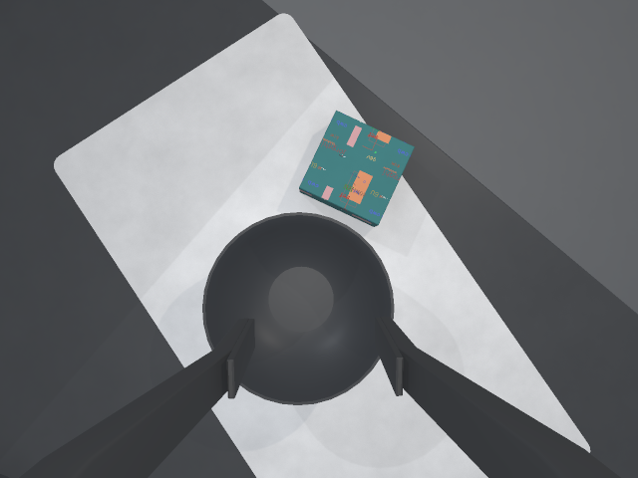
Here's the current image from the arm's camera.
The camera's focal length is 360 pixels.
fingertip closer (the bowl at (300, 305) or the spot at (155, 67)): bowl
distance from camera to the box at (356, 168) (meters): 0.417
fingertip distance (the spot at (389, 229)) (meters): 0.320
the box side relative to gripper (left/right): right
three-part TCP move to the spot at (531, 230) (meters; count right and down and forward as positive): [0.270, -0.015, 0.306]
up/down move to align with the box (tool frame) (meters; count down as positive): -0.088
